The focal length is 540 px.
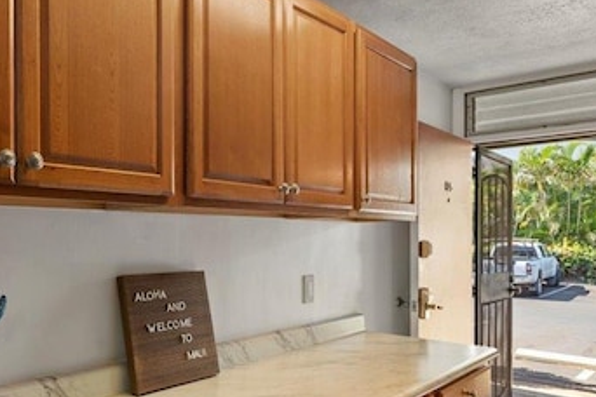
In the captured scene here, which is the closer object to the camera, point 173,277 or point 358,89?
point 173,277

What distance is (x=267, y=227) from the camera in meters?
2.19

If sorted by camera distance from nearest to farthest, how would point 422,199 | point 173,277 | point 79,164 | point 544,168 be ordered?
point 79,164
point 173,277
point 422,199
point 544,168

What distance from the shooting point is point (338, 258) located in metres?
2.65

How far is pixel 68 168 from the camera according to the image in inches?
42.0

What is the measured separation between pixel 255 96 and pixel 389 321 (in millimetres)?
1838

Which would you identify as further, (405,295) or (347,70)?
(405,295)

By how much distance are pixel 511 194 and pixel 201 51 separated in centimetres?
366

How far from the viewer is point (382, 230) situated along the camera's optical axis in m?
3.03

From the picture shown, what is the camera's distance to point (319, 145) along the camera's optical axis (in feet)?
6.16

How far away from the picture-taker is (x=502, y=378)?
4.21m

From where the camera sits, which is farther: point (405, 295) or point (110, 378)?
point (405, 295)

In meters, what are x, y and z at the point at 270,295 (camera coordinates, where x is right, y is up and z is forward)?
(-0.12, -0.40, 2.19)

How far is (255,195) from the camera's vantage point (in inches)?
62.1

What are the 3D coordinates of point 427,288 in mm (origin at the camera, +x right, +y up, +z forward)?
(691, -503, 3096)

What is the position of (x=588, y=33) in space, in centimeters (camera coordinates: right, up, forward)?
(135, 77, 293)

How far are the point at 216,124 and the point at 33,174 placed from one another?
0.58 metres

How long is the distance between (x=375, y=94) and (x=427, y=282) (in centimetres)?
132

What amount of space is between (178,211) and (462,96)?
270 cm

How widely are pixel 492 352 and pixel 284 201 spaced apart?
1228 millimetres

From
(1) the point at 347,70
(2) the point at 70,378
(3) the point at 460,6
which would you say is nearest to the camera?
(2) the point at 70,378

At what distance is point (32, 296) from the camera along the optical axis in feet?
4.34

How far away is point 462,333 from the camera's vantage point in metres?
3.48
